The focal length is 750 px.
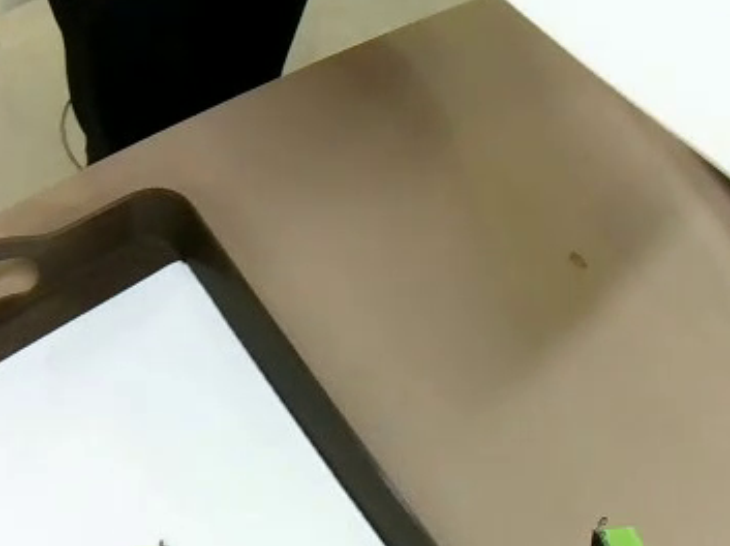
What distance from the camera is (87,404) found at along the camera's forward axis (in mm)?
411

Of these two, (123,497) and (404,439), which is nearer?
(123,497)

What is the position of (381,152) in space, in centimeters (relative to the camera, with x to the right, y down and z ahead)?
(1.2, -8.9, 54.3)

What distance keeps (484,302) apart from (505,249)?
0.160ft

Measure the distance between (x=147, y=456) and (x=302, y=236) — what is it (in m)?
0.178

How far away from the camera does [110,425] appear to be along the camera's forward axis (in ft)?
1.344

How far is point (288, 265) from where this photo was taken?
0.485 meters

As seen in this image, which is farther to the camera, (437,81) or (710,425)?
(437,81)

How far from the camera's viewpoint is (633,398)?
508mm

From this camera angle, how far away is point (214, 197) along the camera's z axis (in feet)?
1.619

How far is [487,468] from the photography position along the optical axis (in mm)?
458

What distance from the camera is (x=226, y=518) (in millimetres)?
403

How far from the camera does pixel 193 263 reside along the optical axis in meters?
0.462

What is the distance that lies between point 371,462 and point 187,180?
0.225 m

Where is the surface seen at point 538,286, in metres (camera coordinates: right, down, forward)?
(0.125, 0.009, 0.527)

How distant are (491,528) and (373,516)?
8.0cm

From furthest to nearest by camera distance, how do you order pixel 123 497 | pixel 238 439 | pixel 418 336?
pixel 418 336 > pixel 238 439 > pixel 123 497

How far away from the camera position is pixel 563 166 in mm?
581

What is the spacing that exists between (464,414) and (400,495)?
0.082m

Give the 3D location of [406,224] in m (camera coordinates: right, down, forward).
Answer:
(0.029, -0.034, 0.521)

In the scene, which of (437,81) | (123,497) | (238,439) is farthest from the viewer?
(437,81)

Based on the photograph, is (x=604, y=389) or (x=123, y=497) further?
(x=604, y=389)

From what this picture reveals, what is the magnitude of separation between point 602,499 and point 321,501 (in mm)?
193
